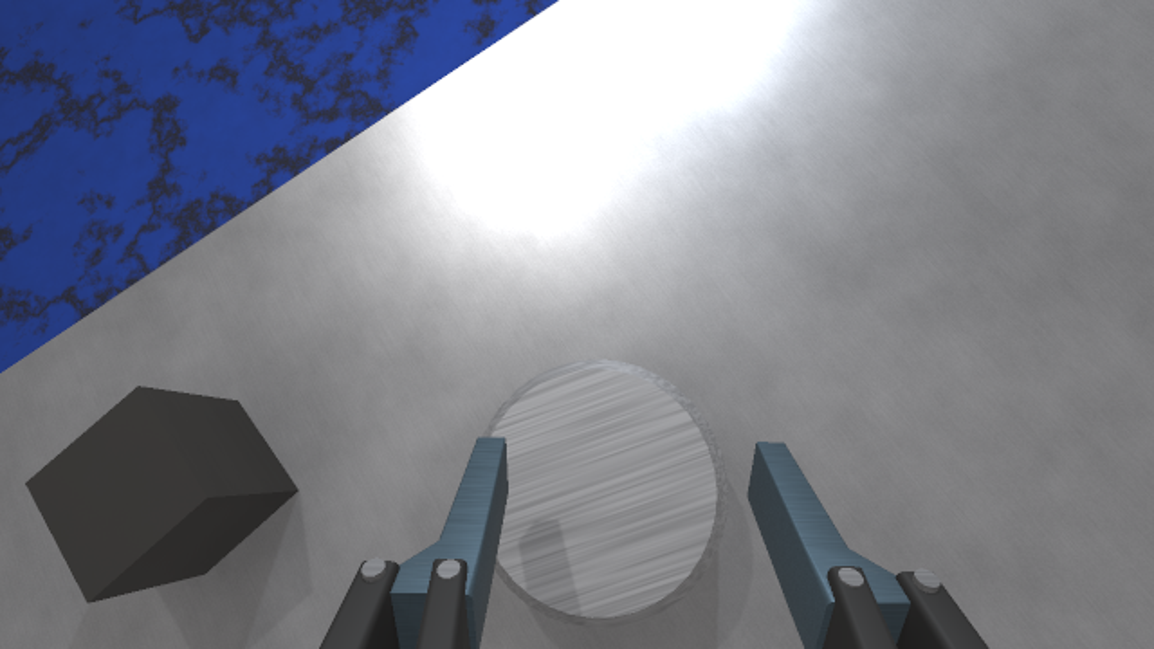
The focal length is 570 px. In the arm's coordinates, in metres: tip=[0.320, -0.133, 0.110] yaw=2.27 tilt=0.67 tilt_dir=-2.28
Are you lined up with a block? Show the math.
Block: pixel (157, 491)
Spot straight below the gripper: (632, 467)
Gap right in the image ≈ -0.156 m
Gap up in the image ≈ -0.010 m
Image right, in the arm's axes = (cos(yaw), sin(yaw)) = (cos(2.27), sin(2.27)) = (-0.644, 0.765)
Image up, in the arm's axes = (-sin(yaw), cos(yaw)) = (-0.765, -0.644)
Move = gap right · image right + gap up · image up = -0.156 · (-0.644, 0.765) + (-0.010) · (-0.765, -0.644) = (0.108, -0.113) m
New position = tip + move = (0.320, -0.133) + (0.108, -0.113) = (0.428, -0.246) m
Distance to move = √(0.108² + (-0.113)²) = 0.156 m
Lined up (within 0.02 m)? 0.156 ≥ 0.02, so no
